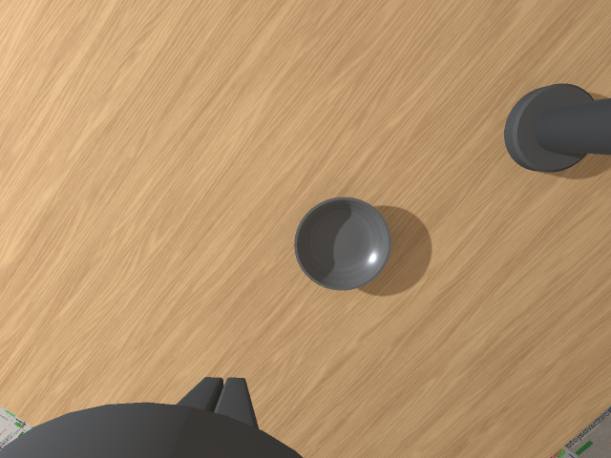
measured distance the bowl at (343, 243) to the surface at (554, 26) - 313 mm.
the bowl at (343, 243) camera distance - 424 mm.
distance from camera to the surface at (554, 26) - 376 mm.
